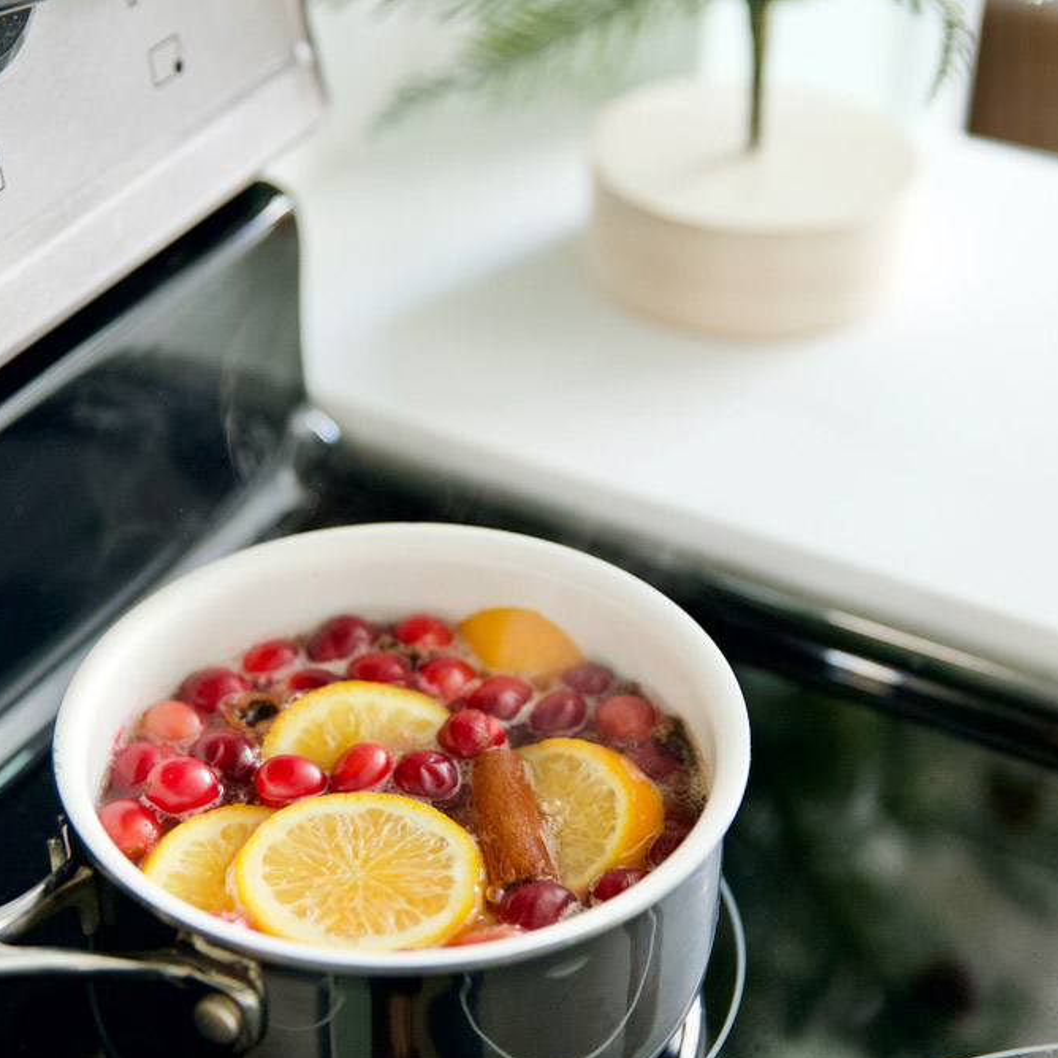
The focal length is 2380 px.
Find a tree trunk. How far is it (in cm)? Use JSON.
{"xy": [761, 2], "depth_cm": 83.8}
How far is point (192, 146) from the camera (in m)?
0.704
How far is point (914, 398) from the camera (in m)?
0.835
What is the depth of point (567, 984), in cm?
58.7
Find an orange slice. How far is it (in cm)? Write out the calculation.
Position in the image: (361, 873)
Edges: (235, 870), (479, 876)
Apparent size = √((479 − 235)² + (876 − 870)²) = 244 px
Actual size ≈ 6.2 cm
Depth = focal length × actual size / apparent size = 2380 × 6.2 / 244 = 60.5 cm
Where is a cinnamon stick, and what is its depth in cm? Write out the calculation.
Position in the image: (509, 819)
Edges: (490, 748), (523, 879)
Apparent size = √((523 − 490)² + (879 − 748)²) = 135 px
Actual size ≈ 3.6 cm
Depth = focal length × actual size / apparent size = 2380 × 3.6 / 135 = 63.5 cm
